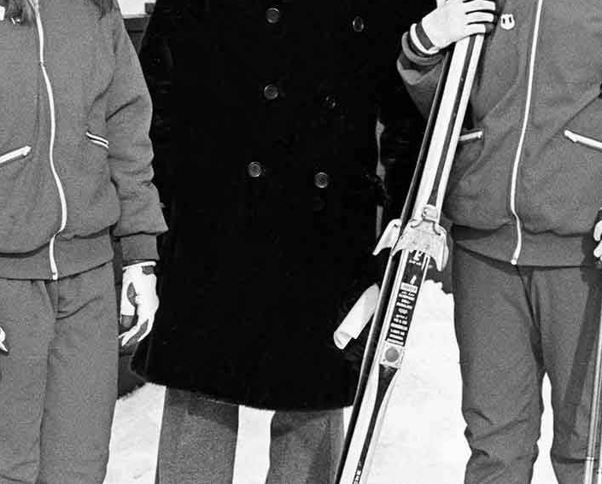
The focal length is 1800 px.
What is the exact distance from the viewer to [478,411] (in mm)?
3618

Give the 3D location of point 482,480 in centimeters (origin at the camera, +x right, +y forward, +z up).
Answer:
(37, 365, -48)

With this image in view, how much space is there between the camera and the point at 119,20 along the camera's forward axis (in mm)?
3336

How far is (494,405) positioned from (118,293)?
93.0 inches

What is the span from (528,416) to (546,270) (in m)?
0.32

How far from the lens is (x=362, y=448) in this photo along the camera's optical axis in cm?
333

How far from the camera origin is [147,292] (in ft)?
11.1

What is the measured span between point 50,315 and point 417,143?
833 millimetres

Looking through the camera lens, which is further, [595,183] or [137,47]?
[137,47]

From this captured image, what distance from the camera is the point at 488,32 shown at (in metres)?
3.42

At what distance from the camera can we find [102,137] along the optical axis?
130 inches

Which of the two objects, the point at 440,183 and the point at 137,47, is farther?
the point at 137,47

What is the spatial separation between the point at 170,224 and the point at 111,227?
0.95ft

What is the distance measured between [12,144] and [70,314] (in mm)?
345

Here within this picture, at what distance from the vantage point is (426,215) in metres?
3.35

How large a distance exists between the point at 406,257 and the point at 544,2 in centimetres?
55

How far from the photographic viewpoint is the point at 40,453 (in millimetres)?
3315

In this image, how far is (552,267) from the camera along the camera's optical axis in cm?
350

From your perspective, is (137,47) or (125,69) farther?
(137,47)

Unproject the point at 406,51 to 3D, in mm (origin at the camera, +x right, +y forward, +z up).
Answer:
(201, 3430, 362)

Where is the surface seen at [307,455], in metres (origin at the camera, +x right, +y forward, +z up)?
(0.01, 3.69, -0.44)
